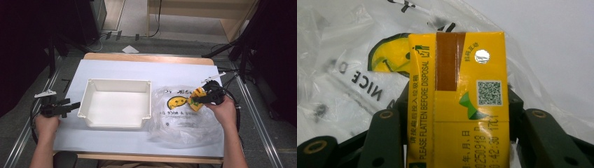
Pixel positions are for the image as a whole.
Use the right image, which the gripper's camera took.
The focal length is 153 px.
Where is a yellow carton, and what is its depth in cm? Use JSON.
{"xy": [458, 101], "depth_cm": 7.2}
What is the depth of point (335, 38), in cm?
19.3
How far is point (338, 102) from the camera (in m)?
0.18
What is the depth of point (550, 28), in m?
0.18
